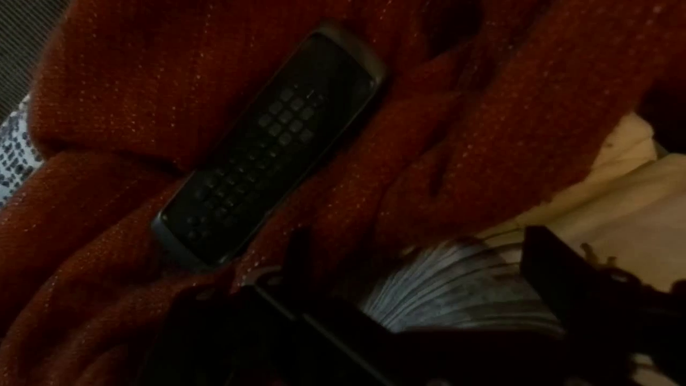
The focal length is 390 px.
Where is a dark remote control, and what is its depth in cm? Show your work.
Pixel: (322, 87)
Opposite edges: (177, 260), (361, 42)
Span in the image = sqrt((361 - 177)^2 + (260 - 42)^2) = 285 px
Actual span: about 15.3 cm
Distance = focal length * actual span / span in the image = 390 * 15.3 / 285 = 20.9 cm
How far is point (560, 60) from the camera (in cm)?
13.0
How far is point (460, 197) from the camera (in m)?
0.147
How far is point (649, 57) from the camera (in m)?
0.119
